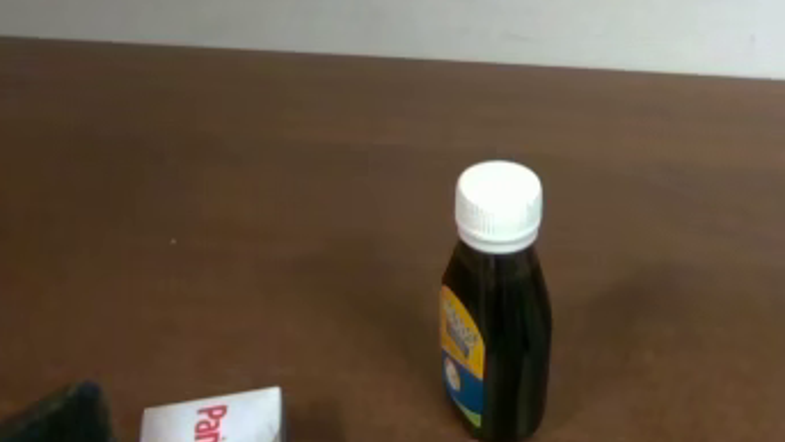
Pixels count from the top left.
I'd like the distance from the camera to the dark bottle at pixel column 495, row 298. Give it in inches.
10 inches, roughly.

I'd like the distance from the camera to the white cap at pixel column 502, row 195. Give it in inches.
10 inches, roughly.

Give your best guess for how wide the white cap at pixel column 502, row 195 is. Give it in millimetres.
I'd say 29 millimetres.

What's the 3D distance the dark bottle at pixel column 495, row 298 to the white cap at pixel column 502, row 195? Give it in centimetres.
Estimated: 4 centimetres.

